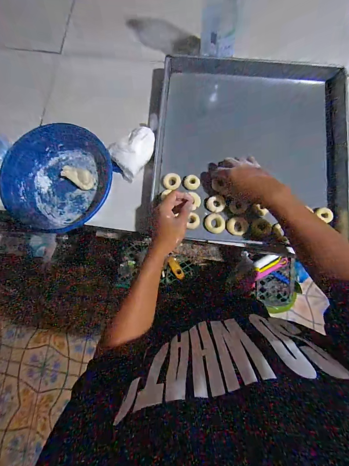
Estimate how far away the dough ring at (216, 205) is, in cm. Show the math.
Edge pixels: (205, 204), (225, 204)
Real size ≈ 5.1 cm
Size in pixels = 225 − 205 = 20 px
Focal length ≈ 210 px
Distance = focal length × real size ÷ size in pixels = 210 × 5.1 ÷ 20 = 53.5 cm
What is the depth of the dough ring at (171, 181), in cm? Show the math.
Edge pixels: (162, 181), (181, 181)
Real size ≈ 4.7 cm
Size in pixels = 181 − 162 = 19 px
Distance = focal length × real size ÷ size in pixels = 210 × 4.7 ÷ 19 = 51.9 cm
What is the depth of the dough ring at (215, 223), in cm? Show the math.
Edge pixels: (203, 223), (225, 223)
Real size ≈ 5.4 cm
Size in pixels = 225 − 203 = 22 px
Distance = focal length × real size ÷ size in pixels = 210 × 5.4 ÷ 22 = 51.5 cm
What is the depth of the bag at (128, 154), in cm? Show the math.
Edge pixels: (112, 161), (153, 133)
Real size ≈ 12.6 cm
Size in pixels = √((153 − 112)² + (161 − 133)²) = 50 px
Distance = focal length × real size ÷ size in pixels = 210 × 12.6 ÷ 50 = 52.9 cm
